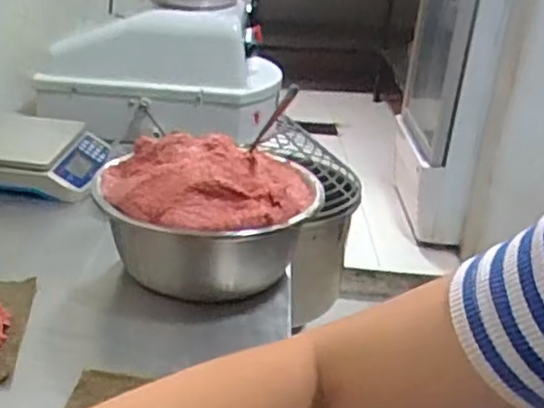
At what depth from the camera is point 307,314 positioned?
1.686 metres

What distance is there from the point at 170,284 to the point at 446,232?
181.4 cm

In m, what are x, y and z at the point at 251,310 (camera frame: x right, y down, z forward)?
(-0.026, 0.130, 0.854)

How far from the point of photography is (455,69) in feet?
7.925

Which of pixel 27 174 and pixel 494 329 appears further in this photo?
pixel 27 174

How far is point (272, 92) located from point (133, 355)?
0.892 meters

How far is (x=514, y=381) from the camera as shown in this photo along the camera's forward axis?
278 mm

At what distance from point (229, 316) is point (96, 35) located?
812mm

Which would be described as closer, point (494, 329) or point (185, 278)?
point (494, 329)

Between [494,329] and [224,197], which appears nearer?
[494,329]

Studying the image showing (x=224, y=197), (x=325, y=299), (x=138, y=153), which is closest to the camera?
(x=224, y=197)

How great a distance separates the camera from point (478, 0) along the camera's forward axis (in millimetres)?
2147

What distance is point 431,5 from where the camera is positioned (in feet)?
7.937

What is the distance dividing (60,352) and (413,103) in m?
2.383

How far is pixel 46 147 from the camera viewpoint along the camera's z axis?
123.9 centimetres

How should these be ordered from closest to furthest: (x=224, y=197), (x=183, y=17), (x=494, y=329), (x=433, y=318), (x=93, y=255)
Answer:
(x=494, y=329) → (x=433, y=318) → (x=224, y=197) → (x=93, y=255) → (x=183, y=17)

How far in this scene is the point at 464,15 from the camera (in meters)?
2.179

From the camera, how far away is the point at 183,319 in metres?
0.821

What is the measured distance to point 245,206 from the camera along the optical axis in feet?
2.629

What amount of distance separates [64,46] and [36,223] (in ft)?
1.774

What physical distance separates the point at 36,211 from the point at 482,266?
92.1 centimetres

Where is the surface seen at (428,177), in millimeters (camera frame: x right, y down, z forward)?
(521, -88, 2418)

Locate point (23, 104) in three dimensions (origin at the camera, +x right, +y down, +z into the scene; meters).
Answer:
(-0.553, -0.224, 1.523)
